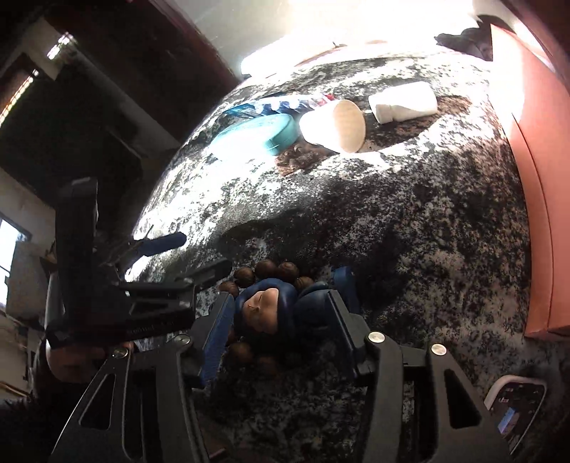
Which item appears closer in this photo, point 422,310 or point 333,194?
point 422,310

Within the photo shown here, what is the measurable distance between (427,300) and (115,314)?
0.219 m

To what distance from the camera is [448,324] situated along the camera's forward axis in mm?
112

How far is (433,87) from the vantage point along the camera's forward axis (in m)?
0.197

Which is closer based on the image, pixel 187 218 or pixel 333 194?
pixel 333 194

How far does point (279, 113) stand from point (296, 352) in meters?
0.276

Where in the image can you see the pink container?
(534,178)

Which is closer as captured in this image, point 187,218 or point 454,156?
point 454,156

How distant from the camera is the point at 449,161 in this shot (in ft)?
0.512

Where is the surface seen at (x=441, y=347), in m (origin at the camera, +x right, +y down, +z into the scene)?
(0.065, 0.043, 0.063)

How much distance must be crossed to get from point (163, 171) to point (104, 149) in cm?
168.5

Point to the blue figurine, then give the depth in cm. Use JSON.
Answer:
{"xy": [265, 308], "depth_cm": 14.7}

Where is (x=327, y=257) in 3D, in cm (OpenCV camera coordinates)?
(4.0, 1.3, 18.1)

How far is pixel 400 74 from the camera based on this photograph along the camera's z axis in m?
0.235

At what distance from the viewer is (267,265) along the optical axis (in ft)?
0.611

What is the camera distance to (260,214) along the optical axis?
23.9 centimetres

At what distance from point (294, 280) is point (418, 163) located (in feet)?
0.541

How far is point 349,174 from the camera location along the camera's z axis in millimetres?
206

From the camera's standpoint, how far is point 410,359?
2.57 inches
